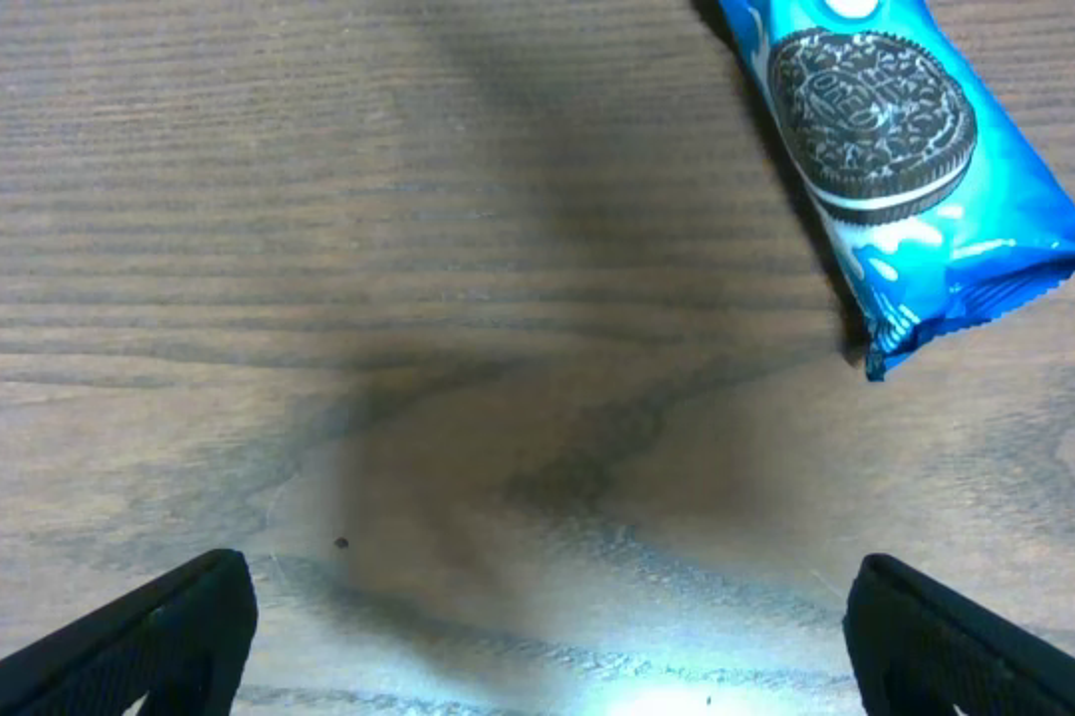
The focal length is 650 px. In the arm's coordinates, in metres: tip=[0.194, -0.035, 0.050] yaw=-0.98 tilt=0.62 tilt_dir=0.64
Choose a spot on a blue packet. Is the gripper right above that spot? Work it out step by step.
Blue packet: at (962, 231)
Spot straight below the gripper: (550, 539)
Gap right in the image ≈ 0.082 m
Gap up in the image ≈ 0.065 m
Image right, in the arm's axes = (cos(yaw), sin(yaw)) = (cos(-0.98), sin(-0.98)) = (0.557, -0.830)
Image up, in the arm's axes = (-sin(yaw), cos(yaw)) = (0.830, 0.557)
Move = gap right × image right + gap up × image up = 0.082 × (0.557, -0.830) + 0.065 × (0.830, 0.557) = (0.100, -0.032) m
New position = tip + move = (0.194, -0.035) + (0.100, -0.032) = (0.294, -0.067) m
Distance to move = √(0.100² + (-0.032)²) = 0.105 m
Lined up (within 0.02 m)? 0.105 ≥ 0.02, so no
